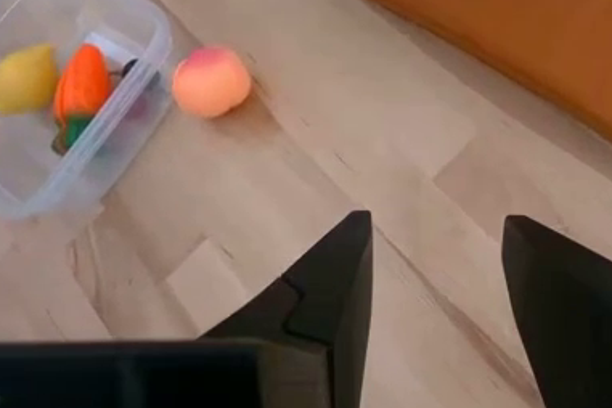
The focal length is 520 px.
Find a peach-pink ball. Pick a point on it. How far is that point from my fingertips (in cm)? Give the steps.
Where the fingertips would meet: at (433, 237), depth ≈ 10.9 cm
Peach-pink ball: at (212, 82), depth ≈ 35.9 cm
Forward = object depth - fingertip depth = 35.9 - 10.9 = 25.0 cm
Right of the fingertips ≈ -12.8 cm
Down from the fingertips ≈ -6.4 cm
Straight-line distance = √(forward² + right² + down²) = √(25.0² + (-12.8)² + (-6.4)²) = 28.8 cm
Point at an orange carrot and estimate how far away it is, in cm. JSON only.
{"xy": [81, 84], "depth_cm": 38.0}
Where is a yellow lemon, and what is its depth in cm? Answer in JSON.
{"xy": [26, 79], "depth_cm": 40.0}
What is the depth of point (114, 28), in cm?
44.6
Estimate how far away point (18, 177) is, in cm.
41.9
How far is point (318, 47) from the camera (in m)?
0.400
